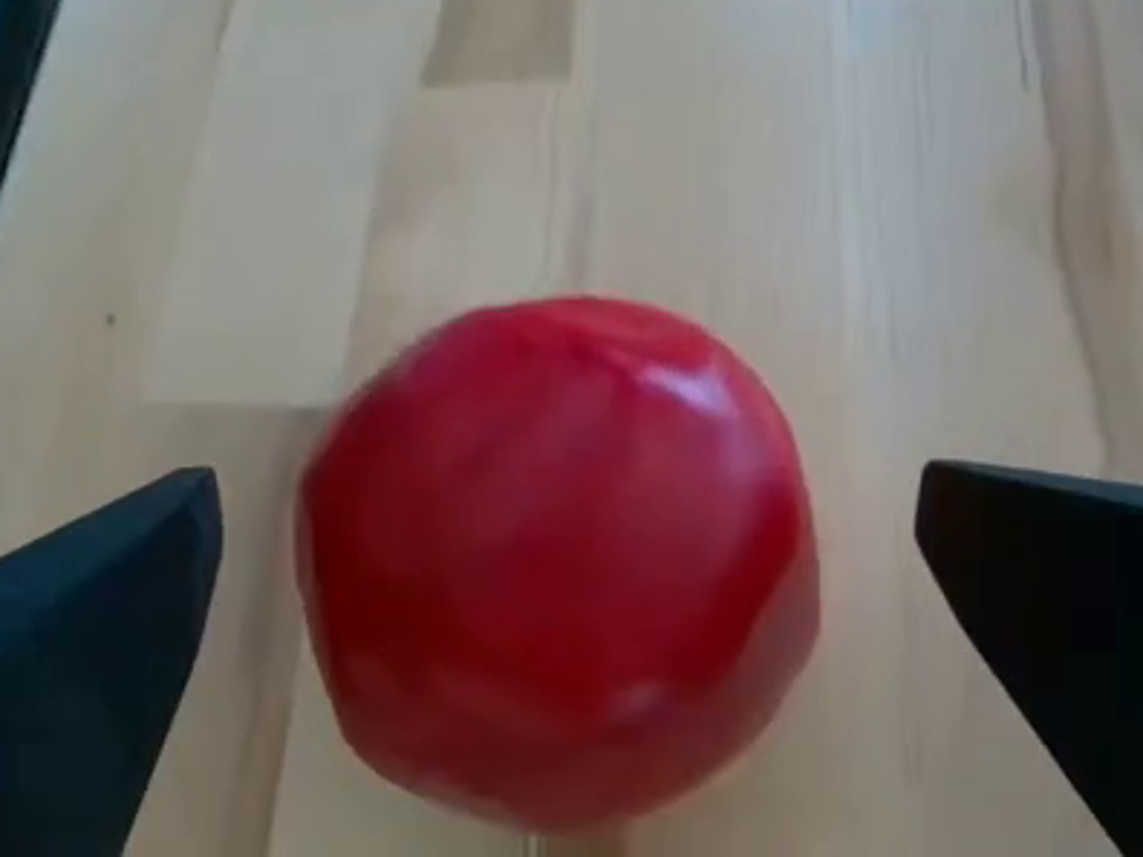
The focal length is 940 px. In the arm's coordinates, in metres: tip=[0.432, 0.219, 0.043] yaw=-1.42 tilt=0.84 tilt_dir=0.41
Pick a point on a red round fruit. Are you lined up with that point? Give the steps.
Red round fruit: at (558, 555)
Going straight down, the gripper lands at: (577, 502)
Error right in the picture ≈ -0.001 m
Error up in the picture ≈ -0.007 m
Picture right, in the arm's axes = (cos(yaw), sin(yaw)) = (cos(-1.42), sin(-1.42)) = (0.150, -0.989)
Picture up, in the arm's axes = (-sin(yaw), cos(yaw)) = (0.989, 0.150)
Move = error right × picture right + error up × picture up = -0.001 × (0.150, -0.989) + (-0.007) × (0.989, 0.150) = (-0.007, 0.000) m
Target = tip + move = (0.432, 0.219) + (-0.007, 0.000) = (0.425, 0.219) m
Length of the move = √((-0.007)² + 0.000²) = 0.007 m
Lined up (within 0.02 m)? 0.007 < 0.02, so yes
